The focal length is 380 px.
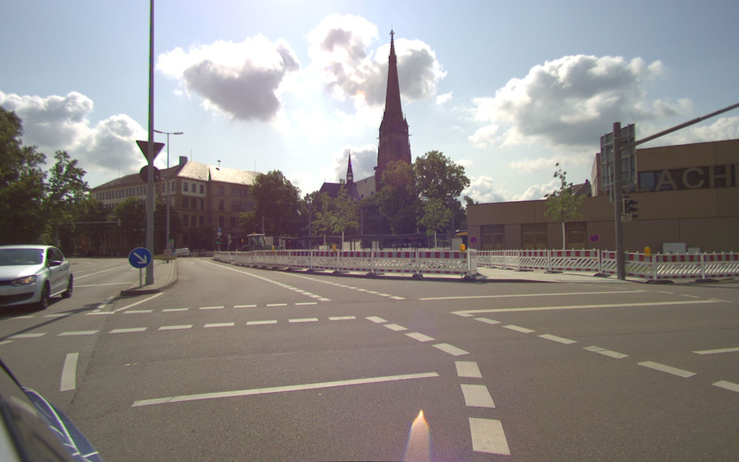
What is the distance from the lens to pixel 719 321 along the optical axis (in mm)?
6674

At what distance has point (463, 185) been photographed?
245 feet

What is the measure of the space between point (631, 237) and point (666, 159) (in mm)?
5351

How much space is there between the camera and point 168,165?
36.7m

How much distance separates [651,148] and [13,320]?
32.2 m

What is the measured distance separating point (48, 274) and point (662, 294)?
15.1m

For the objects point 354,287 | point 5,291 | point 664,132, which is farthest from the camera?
point 664,132

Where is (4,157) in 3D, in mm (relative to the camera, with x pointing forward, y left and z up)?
(49796, 46652, 9061)

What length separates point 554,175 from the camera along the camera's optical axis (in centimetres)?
2179

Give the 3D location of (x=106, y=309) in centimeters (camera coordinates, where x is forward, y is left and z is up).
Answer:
(818, 549, -165)

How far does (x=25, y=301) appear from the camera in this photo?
8.21m

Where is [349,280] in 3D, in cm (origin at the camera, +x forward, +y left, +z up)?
(1611, 59, -206)

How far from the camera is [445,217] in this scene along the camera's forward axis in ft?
81.8

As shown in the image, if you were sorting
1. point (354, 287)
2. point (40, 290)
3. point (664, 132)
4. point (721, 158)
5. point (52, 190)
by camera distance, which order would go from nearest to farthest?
1. point (40, 290)
2. point (354, 287)
3. point (664, 132)
4. point (721, 158)
5. point (52, 190)

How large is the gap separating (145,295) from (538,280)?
13374 mm

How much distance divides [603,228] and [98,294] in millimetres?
28873

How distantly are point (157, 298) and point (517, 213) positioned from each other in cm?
2601

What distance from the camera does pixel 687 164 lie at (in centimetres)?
2453

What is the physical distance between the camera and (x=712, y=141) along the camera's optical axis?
78.7ft

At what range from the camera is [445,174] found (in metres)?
78.4

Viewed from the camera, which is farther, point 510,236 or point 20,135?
point 20,135

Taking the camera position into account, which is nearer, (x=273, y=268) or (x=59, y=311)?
(x=59, y=311)
